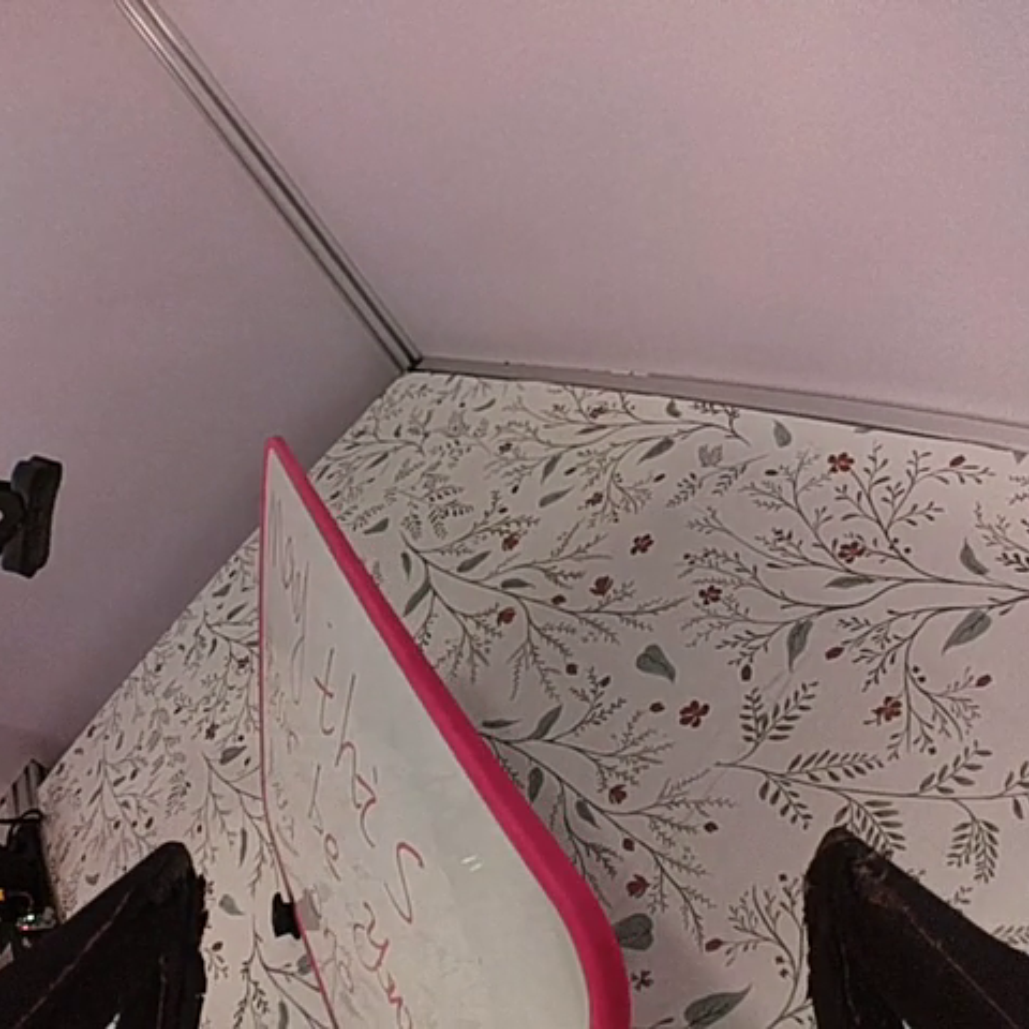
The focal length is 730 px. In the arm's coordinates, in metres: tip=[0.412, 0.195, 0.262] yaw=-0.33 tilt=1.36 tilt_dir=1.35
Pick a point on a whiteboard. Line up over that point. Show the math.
Whiteboard: pixel (444, 910)
Going straight down, the gripper lands at: (593, 937)
Error right in the picture ≈ -0.055 m
Error up in the picture ≈ 0.028 m
Picture right, in the arm's axes = (cos(yaw), sin(yaw)) = (cos(-0.33), sin(-0.33)) = (0.946, -0.324)
Picture up, in the arm's axes = (-sin(yaw), cos(yaw)) = (0.324, 0.946)
Move = error right · picture right + error up · picture up = -0.055 · (0.946, -0.324) + 0.028 · (0.324, 0.946) = (-0.043, 0.044) m
Target = tip + move = (0.412, 0.195) + (-0.043, 0.044) = (0.369, 0.239) m
Distance to move = √((-0.043)² + 0.044²) = 0.062 m
Lined up already (within 0.02 m)? 0.062 ≥ 0.02, so no
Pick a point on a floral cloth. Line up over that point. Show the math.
Floral cloth: pixel (732, 633)
Going straight down, the gripper lands at: (593, 937)
Error right in the picture ≈ 0.016 m
Error up in the picture ≈ 0.228 m
Picture right, in the arm's axes = (cos(yaw), sin(yaw)) = (cos(-0.33), sin(-0.33)) = (0.946, -0.324)
Picture up, in the arm's axes = (-sin(yaw), cos(yaw)) = (0.324, 0.946)
Move = error right · picture right + error up · picture up = 0.016 · (0.946, -0.324) + 0.228 · (0.324, 0.946) = (0.089, 0.211) m
Target = tip + move = (0.412, 0.195) + (0.089, 0.211) = (0.501, 0.406) m
Distance to move = √(0.089² + 0.211²) = 0.229 m
Lined up already (within 0.02 m)? 0.229 ≥ 0.02, so no
